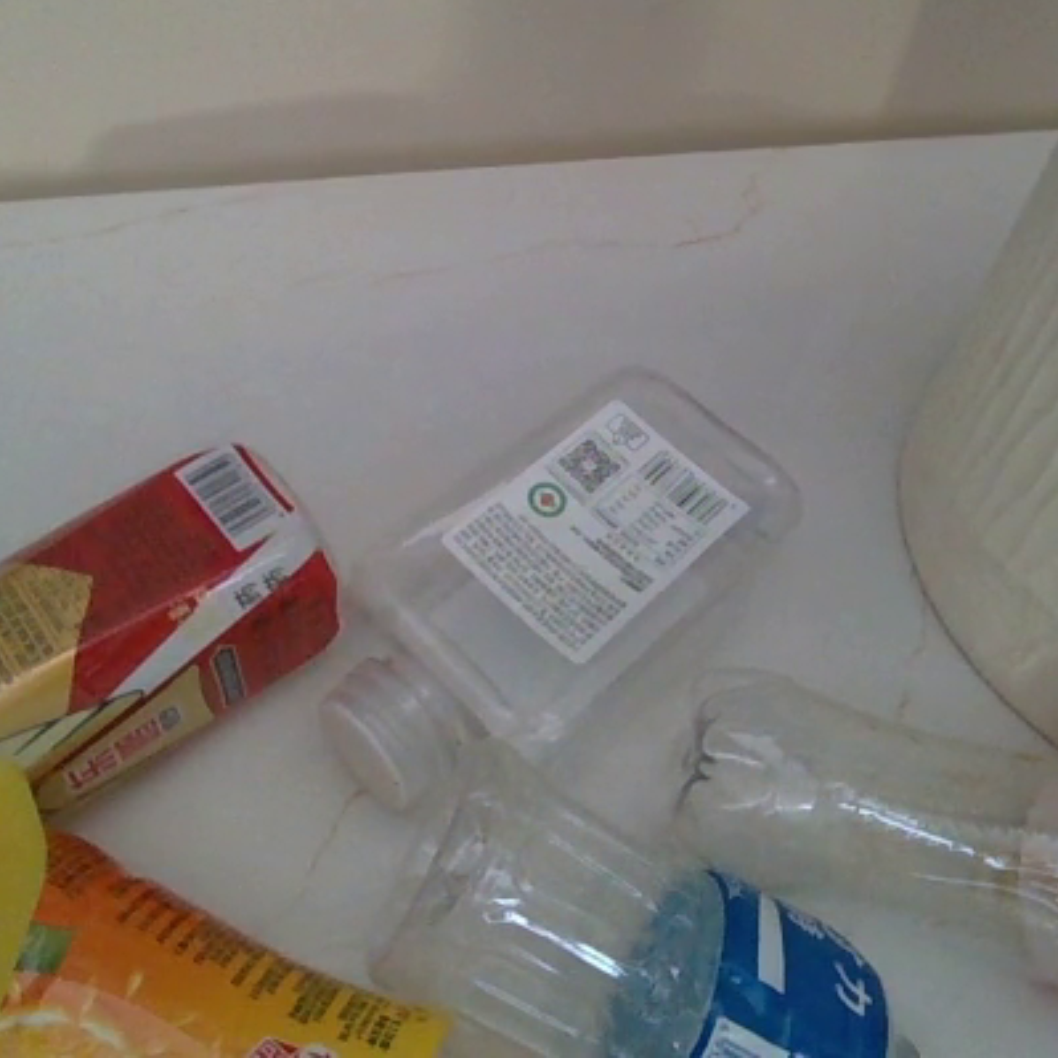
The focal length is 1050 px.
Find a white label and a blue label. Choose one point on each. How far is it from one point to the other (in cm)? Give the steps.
White label: at (582, 539), depth: about 32.9 cm
Blue label: at (799, 993), depth: about 24.3 cm
Offset across the image: about 10.8 cm
Depth offset = 32.9 - 24.3 = 8.6 cm
Distance = sqrt(offset across the image^2 + depth offset^2) = sqrt(10.8^2 + 8.6^2) = 13.8 cm
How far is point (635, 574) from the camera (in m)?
0.321
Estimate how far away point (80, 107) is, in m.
0.444
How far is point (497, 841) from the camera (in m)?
0.245
